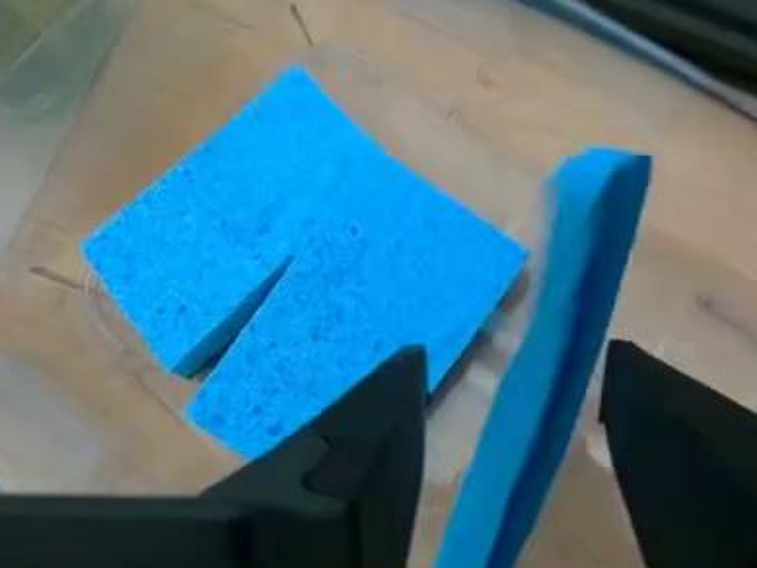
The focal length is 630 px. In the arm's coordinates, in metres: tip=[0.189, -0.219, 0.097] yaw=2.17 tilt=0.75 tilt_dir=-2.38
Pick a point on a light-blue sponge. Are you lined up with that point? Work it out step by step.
Light-blue sponge: pixel (292, 246)
Going straight down, the gripper lands at: (527, 430)
Error right in the image ≈ -0.075 m
Error up in the image ≈ 0.059 m
Image right, in the arm's axes = (cos(yaw), sin(yaw)) = (cos(2.17), sin(2.17)) = (-0.564, 0.826)
Image up, in the arm's axes = (-sin(yaw), cos(yaw)) = (-0.826, -0.564)
Move = error right × image right + error up × image up = -0.075 × (-0.564, 0.826) + 0.059 × (-0.826, -0.564) = (-0.006, -0.095) m
Target = tip + move = (0.189, -0.219) + (-0.006, -0.095) = (0.183, -0.314) m
Length of the move = √((-0.006)² + (-0.095)²) = 0.095 m
Lined up (within 0.02 m)? 0.095 ≥ 0.02, so no
